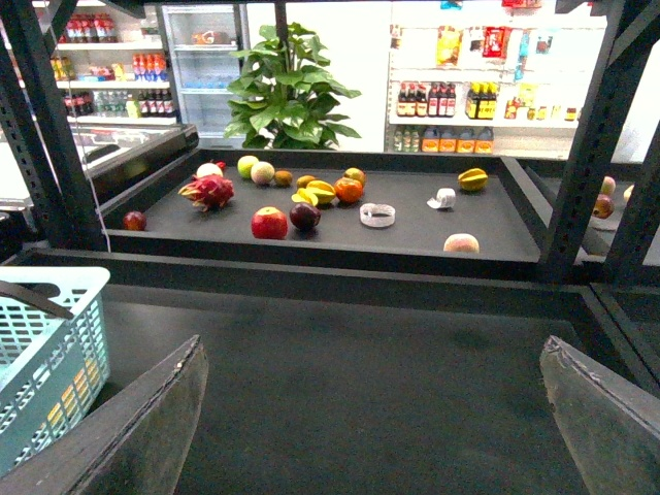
Between the basket at <52, 352> and point <140, 186>, the one lying at greater depth is point <140, 186>.
As the crow flies, point <101, 467> to point <11, 100> is 0.96m.
Between point <101, 467> and point <498, 226>, the one that comes first in depth is point <101, 467>.
The depth gap between point <93, 477> and the farther point <291, 185> is 1.35m.
Point <326, 323> sits 0.78m from the camera.
